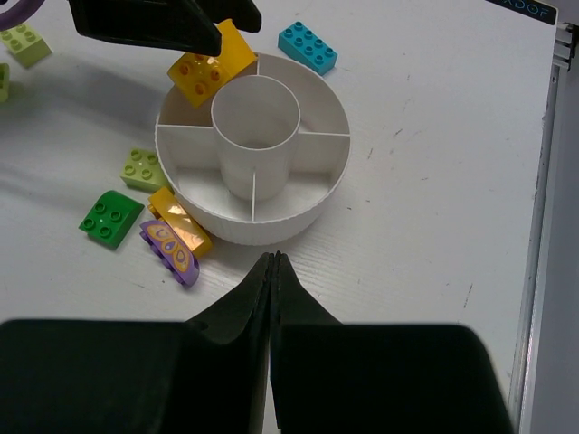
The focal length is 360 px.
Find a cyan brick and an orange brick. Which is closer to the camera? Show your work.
Cyan brick: at (308, 47), depth ~ 39.1 cm
Orange brick: at (213, 66), depth ~ 24.1 cm
Depths: 24.1 < 39.1
Closer to the camera: orange brick
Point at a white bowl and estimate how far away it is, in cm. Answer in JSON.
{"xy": [272, 227], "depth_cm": 25.5}
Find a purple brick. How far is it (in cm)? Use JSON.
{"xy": [170, 250], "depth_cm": 29.5}
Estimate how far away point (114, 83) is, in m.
0.38
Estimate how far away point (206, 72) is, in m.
0.24
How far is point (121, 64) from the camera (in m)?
0.38
